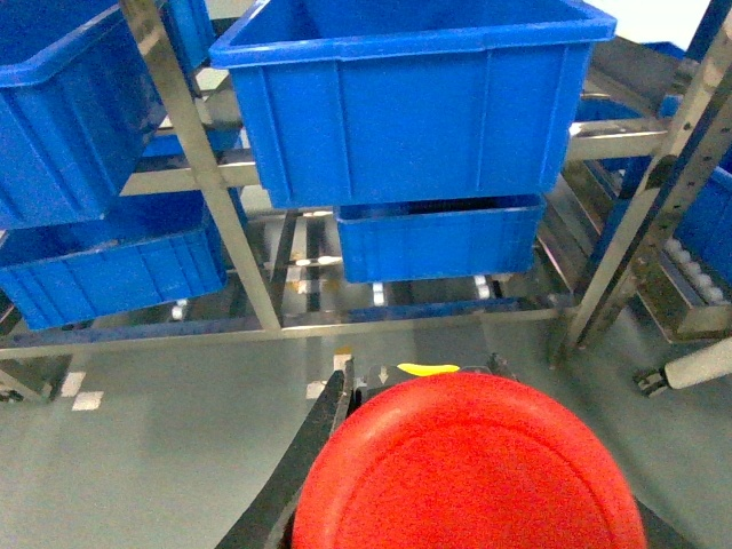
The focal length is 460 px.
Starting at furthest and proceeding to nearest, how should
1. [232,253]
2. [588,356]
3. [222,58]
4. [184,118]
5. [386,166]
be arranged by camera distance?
1. [588,356]
2. [232,253]
3. [184,118]
4. [386,166]
5. [222,58]

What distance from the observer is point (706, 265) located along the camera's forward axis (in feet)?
2.953

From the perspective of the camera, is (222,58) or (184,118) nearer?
(222,58)

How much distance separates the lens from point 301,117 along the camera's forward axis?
17.28 inches

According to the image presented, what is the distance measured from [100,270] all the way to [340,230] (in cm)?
48.8

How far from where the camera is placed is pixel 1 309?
1.042 meters

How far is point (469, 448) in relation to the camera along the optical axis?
61 mm

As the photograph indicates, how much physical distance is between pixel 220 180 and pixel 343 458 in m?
0.641

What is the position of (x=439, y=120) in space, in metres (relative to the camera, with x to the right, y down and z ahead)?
(0.060, -0.158, 0.442)

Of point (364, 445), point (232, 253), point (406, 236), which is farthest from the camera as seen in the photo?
point (406, 236)

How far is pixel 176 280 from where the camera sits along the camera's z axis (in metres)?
0.978

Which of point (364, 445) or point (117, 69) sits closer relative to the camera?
point (364, 445)

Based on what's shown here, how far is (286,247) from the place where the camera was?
3.758 feet

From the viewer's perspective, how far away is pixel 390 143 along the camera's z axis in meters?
0.457

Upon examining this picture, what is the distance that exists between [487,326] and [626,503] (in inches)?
47.23

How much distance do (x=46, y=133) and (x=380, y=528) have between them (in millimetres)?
550

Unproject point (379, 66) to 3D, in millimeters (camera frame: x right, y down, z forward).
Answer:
(2, -193, 407)

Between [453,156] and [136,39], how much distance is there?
36.3cm

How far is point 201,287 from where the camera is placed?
3.293 ft

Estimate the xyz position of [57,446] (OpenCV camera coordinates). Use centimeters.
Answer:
(-75.4, 38.3, 108.6)

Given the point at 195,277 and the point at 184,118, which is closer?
the point at 184,118

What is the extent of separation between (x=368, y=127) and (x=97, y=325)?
45.10 inches

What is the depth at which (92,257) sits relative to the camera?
2.948ft
